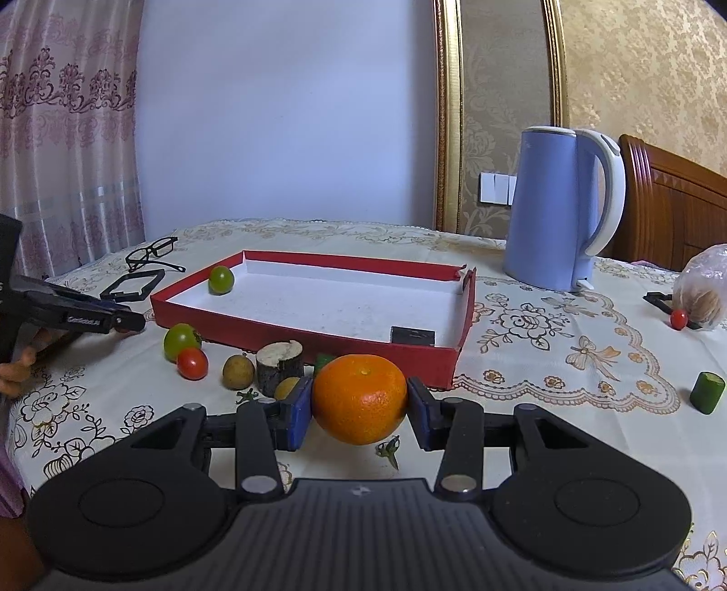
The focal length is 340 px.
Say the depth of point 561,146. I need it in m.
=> 0.361
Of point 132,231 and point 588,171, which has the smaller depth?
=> point 588,171
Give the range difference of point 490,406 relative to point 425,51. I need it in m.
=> -0.635
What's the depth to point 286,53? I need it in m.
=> 0.916
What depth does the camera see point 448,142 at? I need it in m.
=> 0.872
